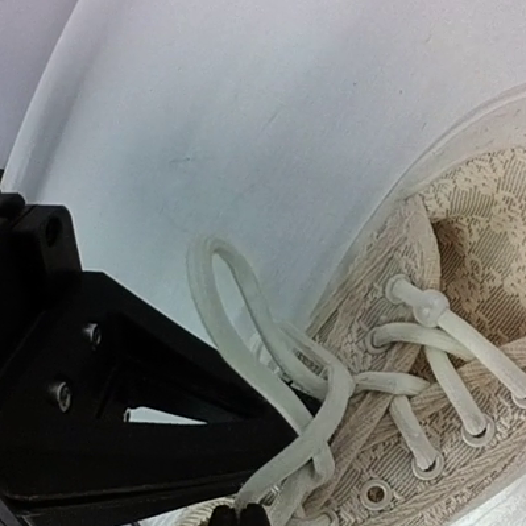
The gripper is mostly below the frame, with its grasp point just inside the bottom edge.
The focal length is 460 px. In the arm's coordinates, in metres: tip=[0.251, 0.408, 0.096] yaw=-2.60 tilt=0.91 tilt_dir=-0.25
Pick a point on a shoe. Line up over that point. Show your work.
Shoe: pixel (485, 306)
Where the gripper would land: (412, 443)
Gap right in the picture ≈ 0.038 m
Gap up in the picture ≈ 0.050 m
Picture right, in the arm's axes = (cos(yaw), sin(yaw)) = (cos(-2.60), sin(-2.60)) = (-0.857, -0.516)
Picture up, in the arm's axes = (-sin(yaw), cos(yaw)) = (0.516, -0.857)
Move = gap right × picture right + gap up × picture up = 0.038 × (-0.857, -0.516) + 0.050 × (0.516, -0.857) = (-0.007, -0.062) m
Target = tip + move = (0.251, 0.408) + (-0.007, -0.062) = (0.244, 0.346) m
Length of the move = √((-0.007)² + (-0.062)²) = 0.062 m
Already lined up (within 0.02 m)? 0.062 ≥ 0.02, so no
